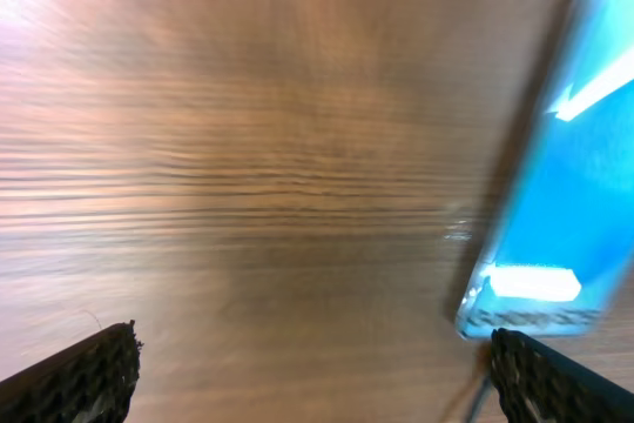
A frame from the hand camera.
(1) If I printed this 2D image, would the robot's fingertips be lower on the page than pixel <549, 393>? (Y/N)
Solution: N.
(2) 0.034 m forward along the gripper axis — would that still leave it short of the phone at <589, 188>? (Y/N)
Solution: Y.
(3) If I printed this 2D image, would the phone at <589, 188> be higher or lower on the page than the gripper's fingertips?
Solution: Higher.
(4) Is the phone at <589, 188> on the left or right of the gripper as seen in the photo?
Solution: right
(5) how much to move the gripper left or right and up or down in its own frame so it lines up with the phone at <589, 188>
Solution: Right: 0.095 m and up: 0.022 m.
